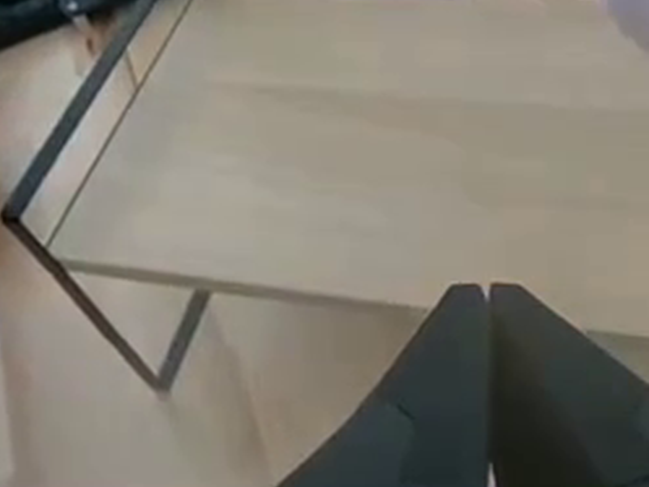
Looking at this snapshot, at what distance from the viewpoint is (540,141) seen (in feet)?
1.268

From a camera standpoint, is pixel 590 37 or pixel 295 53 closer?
pixel 590 37

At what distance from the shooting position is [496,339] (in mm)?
88

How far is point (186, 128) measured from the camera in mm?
449

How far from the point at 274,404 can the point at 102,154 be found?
0.566 feet

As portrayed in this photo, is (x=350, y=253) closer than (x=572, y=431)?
No

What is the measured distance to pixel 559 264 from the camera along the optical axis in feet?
1.138

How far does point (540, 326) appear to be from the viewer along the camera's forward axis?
0.092m

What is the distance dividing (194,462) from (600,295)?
26.5 cm

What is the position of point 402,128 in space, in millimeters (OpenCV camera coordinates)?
(39, -57, 412)

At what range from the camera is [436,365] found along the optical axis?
82 millimetres

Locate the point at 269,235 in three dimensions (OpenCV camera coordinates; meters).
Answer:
(-0.024, -0.004, 0.395)

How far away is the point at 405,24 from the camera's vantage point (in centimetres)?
45.7

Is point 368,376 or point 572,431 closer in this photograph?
point 572,431

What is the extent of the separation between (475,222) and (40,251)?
0.667ft

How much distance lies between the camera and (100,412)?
0.536 metres

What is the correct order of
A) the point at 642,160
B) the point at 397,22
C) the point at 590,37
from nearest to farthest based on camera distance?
the point at 642,160 < the point at 590,37 < the point at 397,22

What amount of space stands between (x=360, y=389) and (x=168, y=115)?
18.8 cm

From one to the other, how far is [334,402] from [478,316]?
409mm

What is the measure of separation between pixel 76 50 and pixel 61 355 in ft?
1.006

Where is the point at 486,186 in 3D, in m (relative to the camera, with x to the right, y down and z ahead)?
(0.074, -0.026, 0.380)

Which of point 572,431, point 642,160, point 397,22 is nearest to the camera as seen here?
point 572,431

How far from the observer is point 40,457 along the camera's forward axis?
529mm
